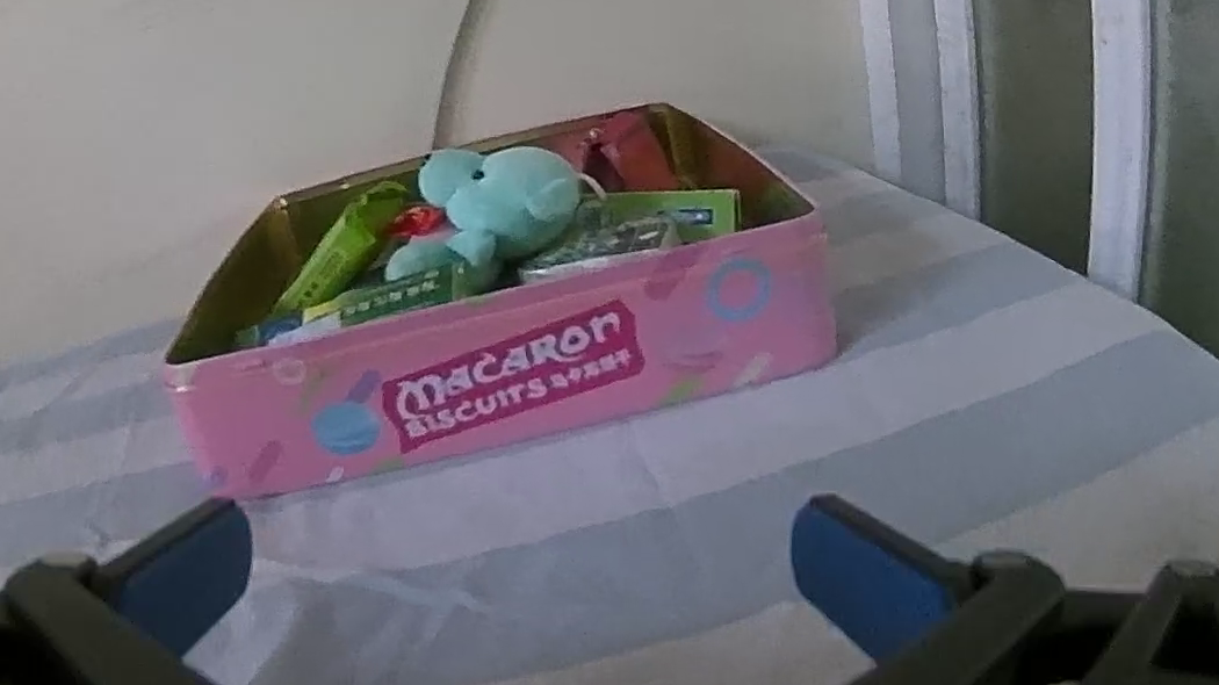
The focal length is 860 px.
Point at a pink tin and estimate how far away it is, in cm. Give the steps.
Pixel: (500, 368)
Opposite edges: (164, 368), (821, 222)
Size in pixels = sqrt((821 - 164)^2 + (368 - 222)^2) = 673 px
Actual size ≈ 29.0 cm
Depth = focal length * actual size / size in pixels = 860 * 29.0 / 673 = 37.1 cm
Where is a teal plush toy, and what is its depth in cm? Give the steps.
Pixel: (513, 201)
Opposite edges: (483, 157), (483, 279)
Size in pixels = 279 - 157 = 122 px
Actual size ≈ 6.4 cm
Depth = focal length * actual size / size in pixels = 860 * 6.4 / 122 = 45.1 cm
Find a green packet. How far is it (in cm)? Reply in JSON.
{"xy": [346, 247], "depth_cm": 45.4}
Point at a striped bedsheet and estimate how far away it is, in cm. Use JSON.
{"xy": [598, 583], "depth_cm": 28.2}
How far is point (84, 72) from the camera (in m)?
0.548
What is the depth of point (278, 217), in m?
0.587
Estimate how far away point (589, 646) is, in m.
0.257
